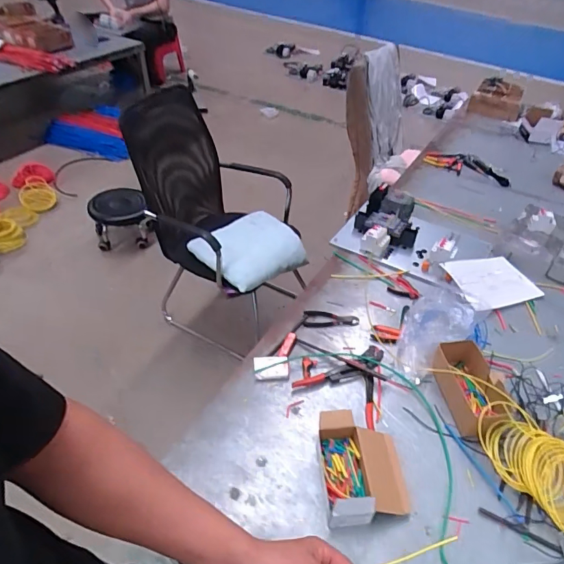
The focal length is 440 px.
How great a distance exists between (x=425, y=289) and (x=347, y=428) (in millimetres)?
585

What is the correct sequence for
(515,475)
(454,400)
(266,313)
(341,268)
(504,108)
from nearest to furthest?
1. (515,475)
2. (454,400)
3. (341,268)
4. (266,313)
5. (504,108)

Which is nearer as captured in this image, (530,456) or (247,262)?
(530,456)

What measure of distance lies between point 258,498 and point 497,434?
0.526 metres

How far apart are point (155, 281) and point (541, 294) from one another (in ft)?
5.357

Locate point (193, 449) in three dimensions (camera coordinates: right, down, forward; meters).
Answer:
(-0.190, 0.366, 0.941)

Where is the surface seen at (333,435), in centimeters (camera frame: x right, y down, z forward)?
(11.3, 33.7, 91.8)

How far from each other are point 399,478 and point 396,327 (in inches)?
18.06

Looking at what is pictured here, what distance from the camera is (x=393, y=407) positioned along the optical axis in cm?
101.9

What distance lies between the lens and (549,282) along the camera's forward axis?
4.434 feet

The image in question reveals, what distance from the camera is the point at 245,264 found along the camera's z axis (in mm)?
1648

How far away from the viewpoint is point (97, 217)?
90.63 inches

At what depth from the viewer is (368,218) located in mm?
1477

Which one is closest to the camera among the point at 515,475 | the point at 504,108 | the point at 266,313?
the point at 515,475

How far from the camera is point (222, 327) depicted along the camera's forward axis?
196.1 centimetres

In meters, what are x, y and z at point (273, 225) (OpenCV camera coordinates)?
(-0.026, -0.223, 1.794)

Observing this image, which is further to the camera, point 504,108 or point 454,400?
point 504,108

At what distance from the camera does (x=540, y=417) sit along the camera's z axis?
0.979m

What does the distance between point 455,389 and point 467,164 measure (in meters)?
1.230

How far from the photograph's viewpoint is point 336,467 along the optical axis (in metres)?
0.872

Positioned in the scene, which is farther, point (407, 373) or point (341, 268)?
point (341, 268)

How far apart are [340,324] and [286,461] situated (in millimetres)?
427

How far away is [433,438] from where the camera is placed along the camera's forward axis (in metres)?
0.960
